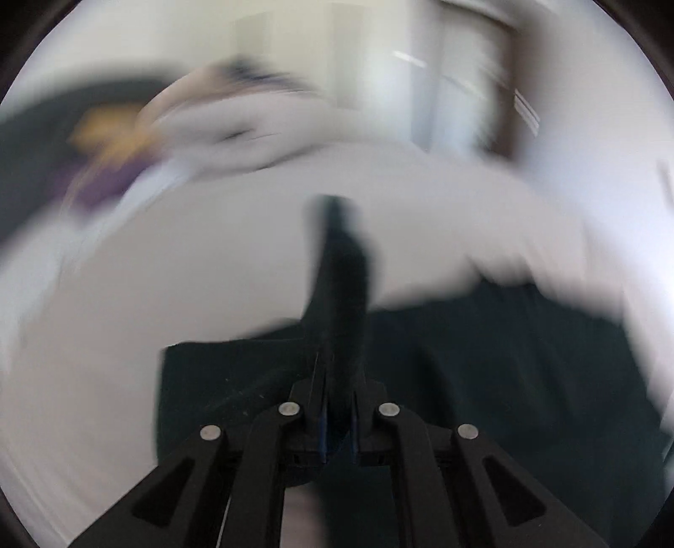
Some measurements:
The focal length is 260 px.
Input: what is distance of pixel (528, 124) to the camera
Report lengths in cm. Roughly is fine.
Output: 125 cm
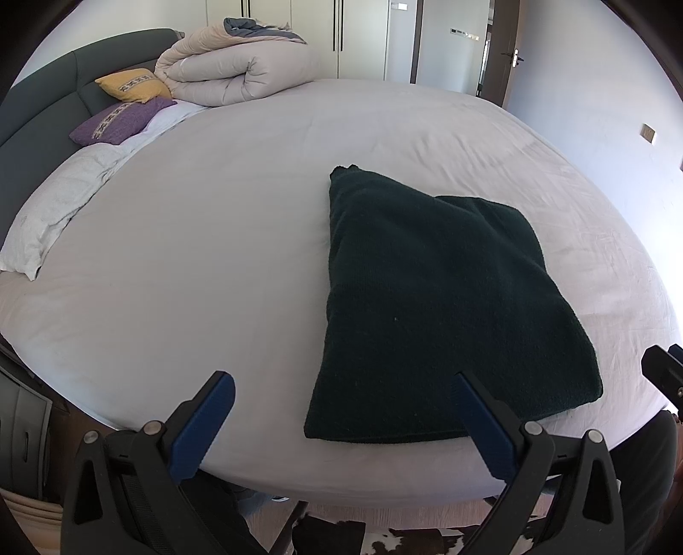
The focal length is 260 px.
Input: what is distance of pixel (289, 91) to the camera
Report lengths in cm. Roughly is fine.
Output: 86 cm
